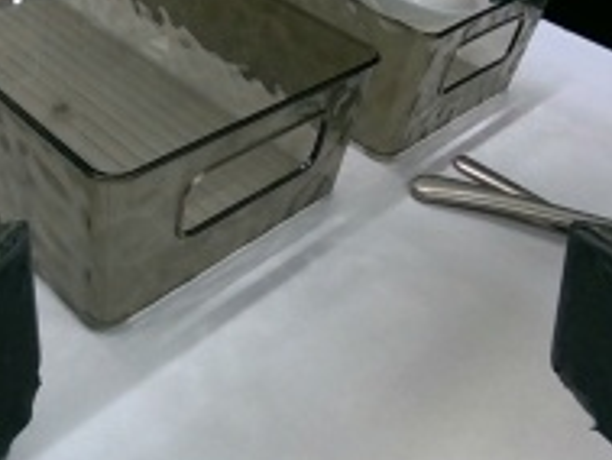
Weighing the spot at pixel [574, 50] against the spot at pixel [37, 221] for camera distance, the nearer is the spot at pixel [37, 221].
The spot at pixel [390, 367] has a depth from the camera of 28.2 centimeters.
Of the spot at pixel [454, 357] and the spot at pixel [140, 34], the more distant from the viewpoint is the spot at pixel [140, 34].
The depth of the spot at pixel [425, 374] is 28.3 centimeters.
The spot at pixel [322, 293] sits 30.4 centimeters from the camera.
